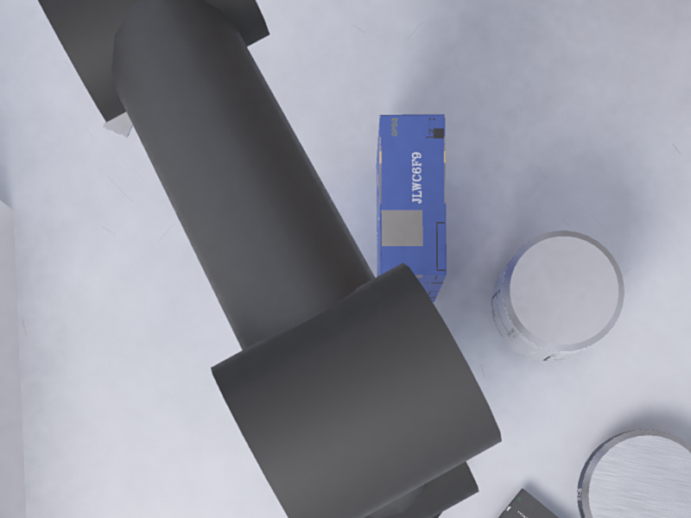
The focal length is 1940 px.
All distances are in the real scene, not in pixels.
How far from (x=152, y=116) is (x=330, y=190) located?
471 mm

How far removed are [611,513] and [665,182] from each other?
0.23 metres

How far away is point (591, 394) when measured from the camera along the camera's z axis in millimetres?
1279

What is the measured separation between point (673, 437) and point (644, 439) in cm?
1.9

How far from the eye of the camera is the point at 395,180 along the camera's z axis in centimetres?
111.4

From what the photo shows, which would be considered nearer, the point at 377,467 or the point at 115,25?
the point at 377,467

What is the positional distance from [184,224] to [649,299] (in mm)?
544

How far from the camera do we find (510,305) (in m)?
1.18

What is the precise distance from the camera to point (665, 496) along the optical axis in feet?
4.06

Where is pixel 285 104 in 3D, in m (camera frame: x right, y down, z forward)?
(-0.040, -0.104, 1.301)

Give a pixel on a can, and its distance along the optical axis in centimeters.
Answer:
(557, 296), 117.6 centimeters

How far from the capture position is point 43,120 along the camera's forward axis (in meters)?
1.30

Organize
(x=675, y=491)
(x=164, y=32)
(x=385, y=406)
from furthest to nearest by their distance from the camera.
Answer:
(x=675, y=491)
(x=164, y=32)
(x=385, y=406)

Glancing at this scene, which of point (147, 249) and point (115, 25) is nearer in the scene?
point (115, 25)

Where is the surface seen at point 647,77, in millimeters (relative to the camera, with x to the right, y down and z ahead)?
(202, -122, 1302)

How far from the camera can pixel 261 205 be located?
77.9 centimetres

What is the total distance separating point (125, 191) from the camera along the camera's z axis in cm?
129.5

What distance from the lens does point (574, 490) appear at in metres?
1.27
